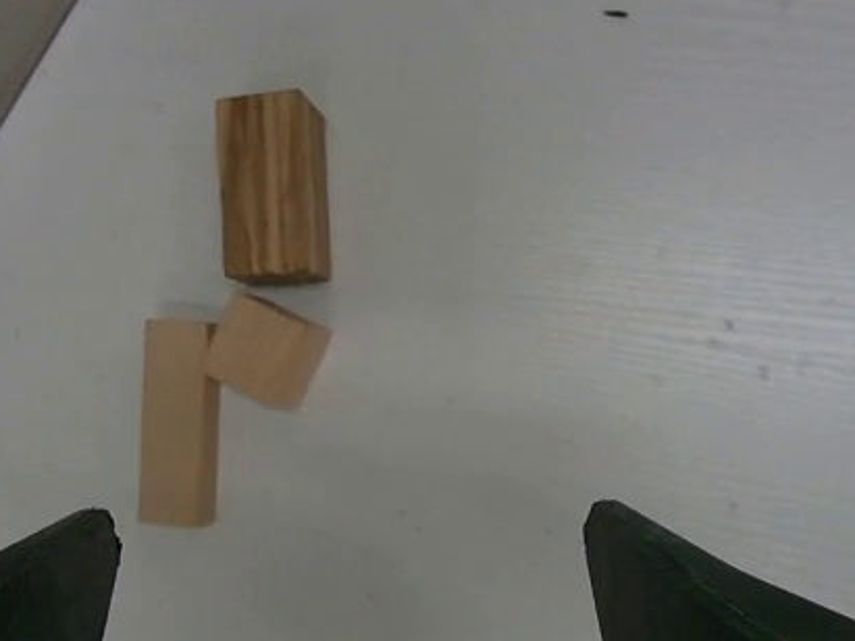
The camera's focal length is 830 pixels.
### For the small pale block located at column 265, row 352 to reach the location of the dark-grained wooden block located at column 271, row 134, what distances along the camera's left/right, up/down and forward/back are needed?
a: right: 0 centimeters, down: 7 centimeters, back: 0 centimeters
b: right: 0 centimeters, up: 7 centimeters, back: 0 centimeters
b

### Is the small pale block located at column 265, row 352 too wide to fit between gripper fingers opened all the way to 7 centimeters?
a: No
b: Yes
a

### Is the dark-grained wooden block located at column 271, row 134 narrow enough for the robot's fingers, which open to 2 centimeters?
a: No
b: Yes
a

